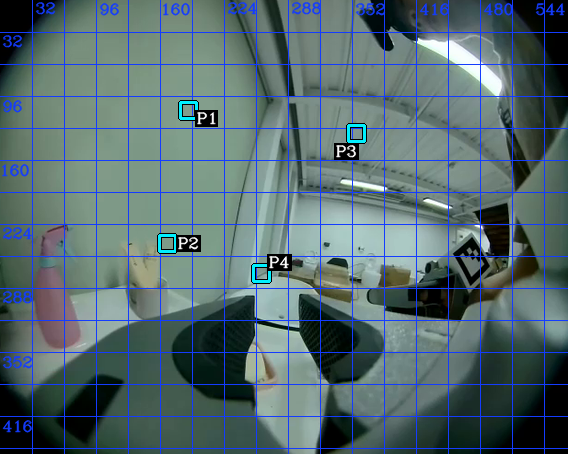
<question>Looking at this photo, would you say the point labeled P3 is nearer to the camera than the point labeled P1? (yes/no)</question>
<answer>no</answer>
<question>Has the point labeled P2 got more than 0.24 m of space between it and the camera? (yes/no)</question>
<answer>yes</answer>
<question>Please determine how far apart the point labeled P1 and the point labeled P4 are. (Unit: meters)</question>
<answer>approximately 2.01 m</answer>
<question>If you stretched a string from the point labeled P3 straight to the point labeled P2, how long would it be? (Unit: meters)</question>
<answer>approximately 2.96 m</answer>
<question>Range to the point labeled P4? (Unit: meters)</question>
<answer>approximately 2.01 m</answer>
